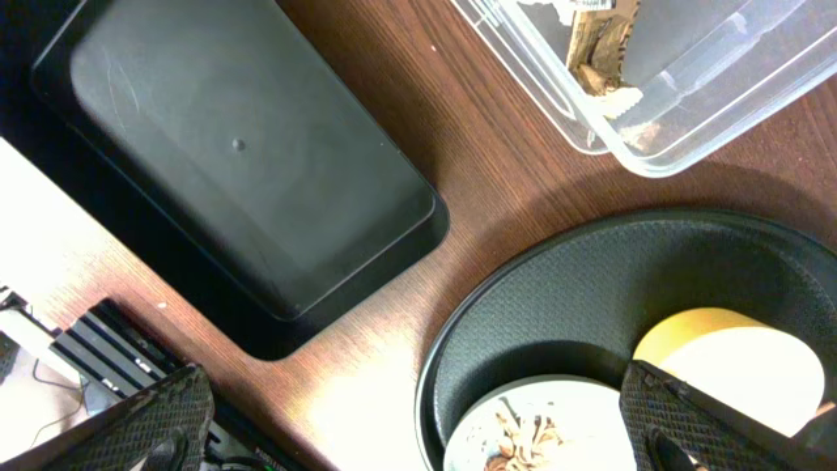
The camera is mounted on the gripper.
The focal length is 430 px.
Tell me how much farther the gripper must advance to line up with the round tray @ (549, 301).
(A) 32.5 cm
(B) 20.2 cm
(B) 20.2 cm
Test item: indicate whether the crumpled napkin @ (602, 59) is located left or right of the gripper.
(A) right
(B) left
(A) right
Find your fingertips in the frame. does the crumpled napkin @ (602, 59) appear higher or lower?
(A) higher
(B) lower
(A) higher
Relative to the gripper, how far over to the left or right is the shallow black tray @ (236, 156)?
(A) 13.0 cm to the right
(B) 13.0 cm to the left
(B) 13.0 cm to the left
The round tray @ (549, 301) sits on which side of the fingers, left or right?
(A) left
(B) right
(B) right
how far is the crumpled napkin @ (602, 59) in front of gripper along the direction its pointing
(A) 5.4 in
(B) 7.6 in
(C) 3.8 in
(B) 7.6 in
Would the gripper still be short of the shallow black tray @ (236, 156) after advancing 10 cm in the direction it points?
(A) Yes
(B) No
(A) Yes
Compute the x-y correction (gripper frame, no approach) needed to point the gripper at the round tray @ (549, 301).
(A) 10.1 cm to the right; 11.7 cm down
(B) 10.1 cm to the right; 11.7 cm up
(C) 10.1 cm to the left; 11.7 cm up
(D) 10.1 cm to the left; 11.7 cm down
(A) 10.1 cm to the right; 11.7 cm down
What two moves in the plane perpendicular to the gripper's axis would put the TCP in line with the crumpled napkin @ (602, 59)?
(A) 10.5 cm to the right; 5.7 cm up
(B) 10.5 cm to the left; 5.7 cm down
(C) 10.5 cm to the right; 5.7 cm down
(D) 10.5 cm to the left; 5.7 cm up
(A) 10.5 cm to the right; 5.7 cm up
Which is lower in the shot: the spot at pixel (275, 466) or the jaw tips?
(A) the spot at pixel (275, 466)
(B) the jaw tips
(A) the spot at pixel (275, 466)
